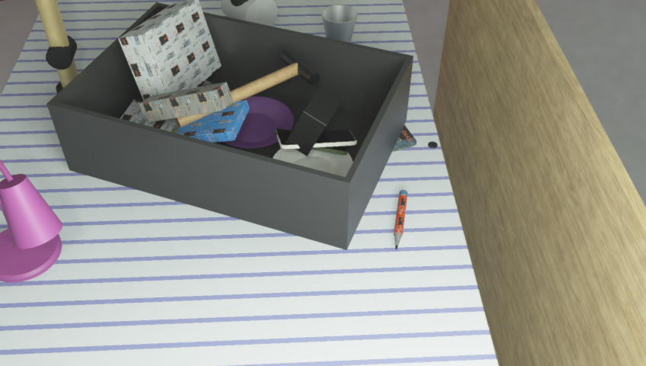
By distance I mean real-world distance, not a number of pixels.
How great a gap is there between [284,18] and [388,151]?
0.61m

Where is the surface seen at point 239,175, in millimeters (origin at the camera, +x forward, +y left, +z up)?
(1233, 149, 13)

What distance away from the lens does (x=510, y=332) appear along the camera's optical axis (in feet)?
5.47

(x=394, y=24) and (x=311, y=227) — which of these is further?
(x=394, y=24)

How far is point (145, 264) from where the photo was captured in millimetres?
1238

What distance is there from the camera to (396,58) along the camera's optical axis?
55.88 inches

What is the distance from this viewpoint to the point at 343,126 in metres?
1.51

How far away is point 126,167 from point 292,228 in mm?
346

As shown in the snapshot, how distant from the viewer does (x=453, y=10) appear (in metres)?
2.14

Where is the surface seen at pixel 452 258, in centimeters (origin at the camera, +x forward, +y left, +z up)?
(125.0, -23.3, -13.7)

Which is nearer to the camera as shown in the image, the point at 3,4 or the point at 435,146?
the point at 435,146

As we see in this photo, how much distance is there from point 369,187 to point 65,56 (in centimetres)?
71.7

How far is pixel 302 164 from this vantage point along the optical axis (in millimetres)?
1419

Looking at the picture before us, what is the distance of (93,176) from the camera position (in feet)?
4.58

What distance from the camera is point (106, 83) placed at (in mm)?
1440

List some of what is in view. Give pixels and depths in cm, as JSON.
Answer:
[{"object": "cup", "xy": [339, 17], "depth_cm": 176.0}, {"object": "marker", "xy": [400, 216], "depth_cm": 130.1}]

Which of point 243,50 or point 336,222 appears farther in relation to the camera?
point 243,50

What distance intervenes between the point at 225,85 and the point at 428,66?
2.19m
